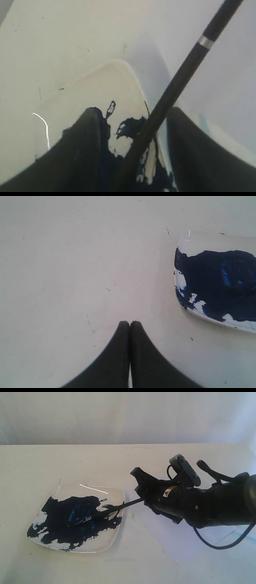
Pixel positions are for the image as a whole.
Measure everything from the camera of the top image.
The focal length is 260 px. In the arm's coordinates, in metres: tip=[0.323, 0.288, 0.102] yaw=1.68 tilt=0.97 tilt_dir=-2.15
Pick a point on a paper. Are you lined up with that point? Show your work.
Paper: pixel (253, 76)
Going straight down, the gripper lands at: (230, 126)
Error right in the image ≈ 0.019 m
Error up in the image ≈ 0.034 m
Image right, in the arm's axes = (cos(yaw), sin(yaw)) = (cos(1.68), sin(1.68)) = (-0.109, 0.994)
Image up, in the arm's axes = (-sin(yaw), cos(yaw)) = (-0.994, -0.109)
Move = error right × image right + error up × image up = 0.019 × (-0.109, 0.994) + 0.034 × (-0.994, -0.109) = (-0.036, 0.015) m
Target = tip + move = (0.323, 0.288) + (-0.036, 0.015) = (0.287, 0.303) m
Length of the move = √((-0.036)² + 0.015²) = 0.039 m
Lined up (within 0.02 m)? 0.039 ≥ 0.02, so no
